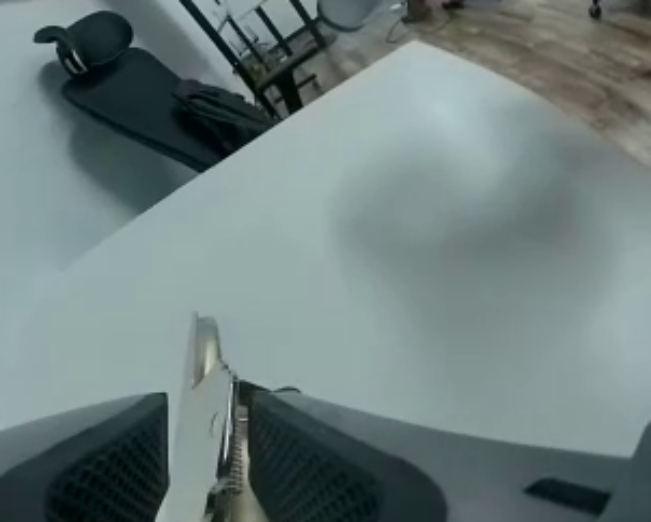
**Question:** Give the 3D distance separating the surface at [48, 145] and the surface at [63, 251]. (in inches)
**Answer:** 10.6 inches

**Question:** Give the 3D distance separating the surface at [393, 115] and the surface at [496, 141]. (in inches)
**Answer:** 3.8 inches

**Question:** Give the 3D distance separating the surface at [3, 180] and the surface at [298, 348]. (in inches)
**Answer:** 24.1 inches

**Question:** Answer this for the image: the surface at [48, 145] closer to the camera than the surface at [393, 115]? Reply YES or NO.
**Answer:** NO

